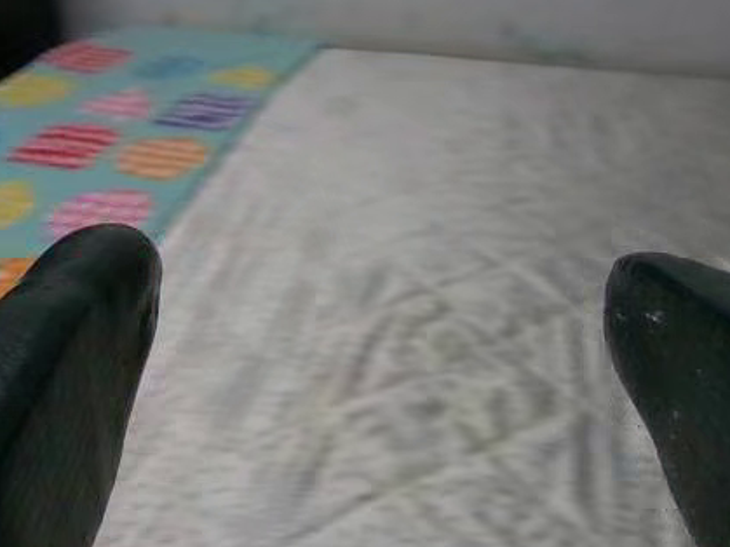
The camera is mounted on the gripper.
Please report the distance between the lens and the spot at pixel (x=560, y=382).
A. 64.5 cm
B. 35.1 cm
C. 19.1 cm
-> A
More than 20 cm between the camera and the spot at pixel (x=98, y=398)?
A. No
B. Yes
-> A
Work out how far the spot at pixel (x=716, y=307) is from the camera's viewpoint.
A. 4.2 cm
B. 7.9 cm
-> B
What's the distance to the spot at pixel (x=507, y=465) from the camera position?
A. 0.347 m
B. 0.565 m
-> B
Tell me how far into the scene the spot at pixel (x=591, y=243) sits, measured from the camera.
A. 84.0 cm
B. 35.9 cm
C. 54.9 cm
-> A
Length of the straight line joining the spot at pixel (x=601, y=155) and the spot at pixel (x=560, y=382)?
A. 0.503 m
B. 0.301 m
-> A
